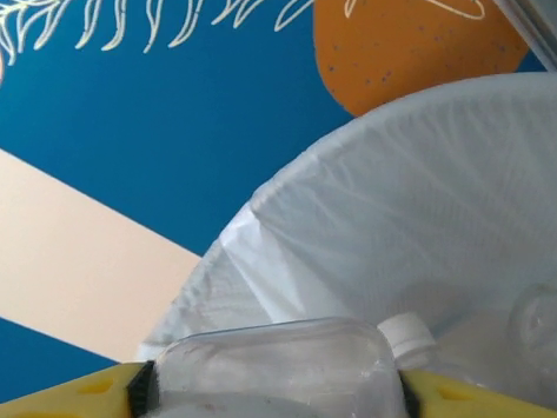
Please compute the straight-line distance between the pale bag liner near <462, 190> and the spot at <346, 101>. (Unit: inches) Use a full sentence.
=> The direct distance between the pale bag liner near <462, 190> and the spot at <346, 101> works out to 5 in.
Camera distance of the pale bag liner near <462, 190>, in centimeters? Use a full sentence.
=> From the lens, the pale bag liner near <462, 190> is about 19 cm away.
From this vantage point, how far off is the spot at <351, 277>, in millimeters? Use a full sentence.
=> The range from the camera to the spot at <351, 277> is 249 mm.
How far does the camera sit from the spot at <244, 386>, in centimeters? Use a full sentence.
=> Measured from the camera, the spot at <244, 386> is 9 cm away.
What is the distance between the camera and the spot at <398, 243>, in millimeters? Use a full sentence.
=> In camera coordinates, the spot at <398, 243> has a depth of 232 mm.
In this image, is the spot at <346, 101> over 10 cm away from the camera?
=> yep
